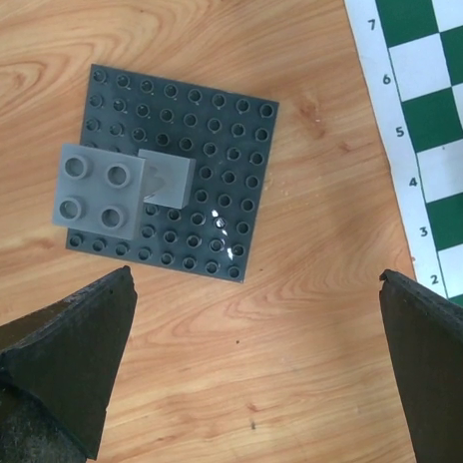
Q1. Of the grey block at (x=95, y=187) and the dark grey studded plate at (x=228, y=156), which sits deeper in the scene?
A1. the dark grey studded plate

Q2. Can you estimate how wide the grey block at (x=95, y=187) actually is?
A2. 0.032 m

